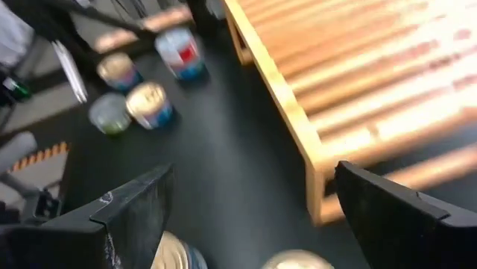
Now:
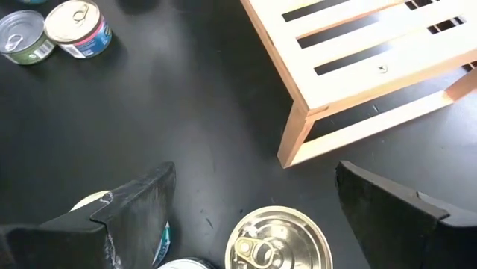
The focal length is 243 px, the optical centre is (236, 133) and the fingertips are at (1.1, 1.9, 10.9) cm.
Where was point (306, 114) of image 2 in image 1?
[312, 171]
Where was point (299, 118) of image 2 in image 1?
[311, 174]
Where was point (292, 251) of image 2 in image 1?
out of view
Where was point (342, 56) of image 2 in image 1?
[341, 122]
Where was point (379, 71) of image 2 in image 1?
[372, 133]
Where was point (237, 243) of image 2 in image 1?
out of view
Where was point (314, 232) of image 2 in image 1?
out of view
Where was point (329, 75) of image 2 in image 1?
[329, 137]
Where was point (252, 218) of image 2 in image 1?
[276, 258]
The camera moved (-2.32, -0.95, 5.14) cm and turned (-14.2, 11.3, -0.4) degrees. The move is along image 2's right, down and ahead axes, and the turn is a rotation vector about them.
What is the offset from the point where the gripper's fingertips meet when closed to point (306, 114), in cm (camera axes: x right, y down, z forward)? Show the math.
In image 1: (312, 171)
Lens distortion: small
With the camera's turn undone = (312, 171) rotated by (14.2, -11.3, 0.4) degrees = (261, 110)
Parallax in x = 261 - 306 = -45 px
Pixels from centre = 261 - 236 = 25 px
Depth = (focal length · move right - pixels from centre · move ahead) / parallax = (243 · (-2.32) - 25 · 5.14) / (-45) = (-563.76 - 128.5) / (-45) = -692.26 / (-45) = 15.4 cm
Right of the camera = (x - centre x) · depth / focal length = (306 - 236) · 15.4 / 243 = 4.4 cm
Down from the camera = (y - centre y) · depth / focal length = (114 - 133) · 15.4 / 243 = -1.2 cm
From the fingertips = (right, down, depth) - fingertips = (4.4, -1.2, 15.4) - (1.1, 1.9, 10.9) = (3.3, -3.1, 4.5) cm
Is that point where the fingertips would close? no
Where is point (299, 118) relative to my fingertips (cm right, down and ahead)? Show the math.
In image 1: (311, 174)
Lens distortion: small
With the camera's turn undone = (311, 174) rotated by (14.2, -11.3, 0.4) degrees = (260, 113)
Parallax in x = 260 - 299 = -39 px
Pixels from centre = 260 - 236 = 24 px
Depth = (focal length · move right - pixels from centre · move ahead) / parallax = (243 · (-2.32) - 24 · 5.14) / (-39) = (-563.76 - 123.36) / (-39) = -687.12 / (-39) = 17.6 cm
Right of the camera = (x - centre x) · depth / focal length = (299 - 236) · 17.6 / 243 = 4.6 cm
Down from the camera = (y - centre y) · depth / focal length = (118 - 133) · 17.6 / 243 = -1.1 cm
From the fingertips = (right, down, depth) - fingertips = (4.6, -1.1, 17.6) - (1.1, 1.9, 10.9) = (3.5, -3.0, 6.7) cm
Is that point where the fingertips would close? no
